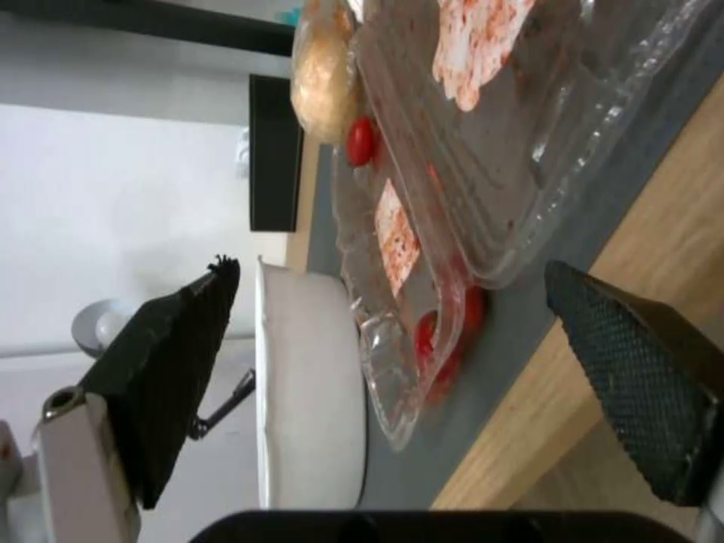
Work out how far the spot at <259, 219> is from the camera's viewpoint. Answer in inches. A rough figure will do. 31 in
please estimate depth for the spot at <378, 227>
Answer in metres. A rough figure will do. 0.29 m
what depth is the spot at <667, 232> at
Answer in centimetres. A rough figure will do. 11 cm
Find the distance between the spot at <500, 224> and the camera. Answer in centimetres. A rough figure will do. 17 cm
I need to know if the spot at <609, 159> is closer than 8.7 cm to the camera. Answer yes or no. no
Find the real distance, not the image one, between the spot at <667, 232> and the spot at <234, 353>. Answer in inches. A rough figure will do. 46 in
